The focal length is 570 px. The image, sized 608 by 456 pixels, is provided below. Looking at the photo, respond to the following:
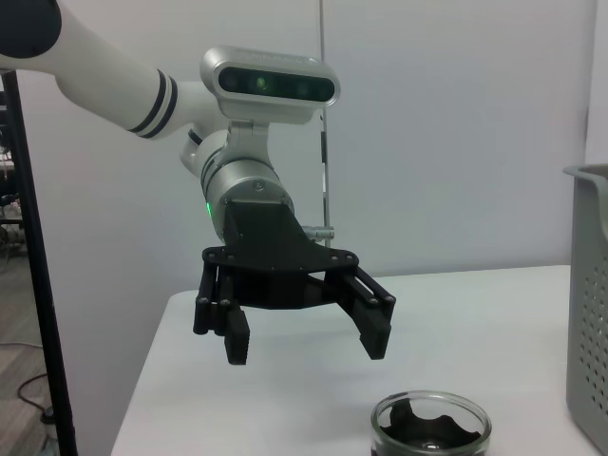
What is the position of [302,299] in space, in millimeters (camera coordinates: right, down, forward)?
(-5, 45, 371)

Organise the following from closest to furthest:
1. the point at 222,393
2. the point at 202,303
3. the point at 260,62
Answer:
the point at 202,303 < the point at 260,62 < the point at 222,393

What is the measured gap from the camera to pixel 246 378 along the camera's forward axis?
1.793ft

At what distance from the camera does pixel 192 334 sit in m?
0.659

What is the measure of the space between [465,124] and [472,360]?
38.2 cm

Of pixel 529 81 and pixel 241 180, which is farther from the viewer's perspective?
pixel 529 81

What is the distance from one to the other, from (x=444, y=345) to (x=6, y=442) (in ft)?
4.400

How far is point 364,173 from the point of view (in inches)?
32.50

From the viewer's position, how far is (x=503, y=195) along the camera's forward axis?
33.42 inches

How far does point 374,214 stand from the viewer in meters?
0.841

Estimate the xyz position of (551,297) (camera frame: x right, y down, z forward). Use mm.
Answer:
(298, 84, 717)

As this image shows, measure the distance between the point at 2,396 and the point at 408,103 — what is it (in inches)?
60.22

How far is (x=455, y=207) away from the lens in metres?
0.848

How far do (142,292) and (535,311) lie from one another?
0.535m

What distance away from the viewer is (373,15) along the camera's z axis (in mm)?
771

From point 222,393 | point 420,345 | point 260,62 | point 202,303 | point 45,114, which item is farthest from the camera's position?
point 45,114

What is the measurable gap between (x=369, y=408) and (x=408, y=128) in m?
0.450

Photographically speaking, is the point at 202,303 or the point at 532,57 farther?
the point at 532,57

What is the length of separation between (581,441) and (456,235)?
45.8cm

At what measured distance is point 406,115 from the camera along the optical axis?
80.8cm

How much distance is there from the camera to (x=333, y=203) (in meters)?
0.834

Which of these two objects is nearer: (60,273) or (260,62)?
(260,62)

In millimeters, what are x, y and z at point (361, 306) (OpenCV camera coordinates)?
(33, 49, 364)
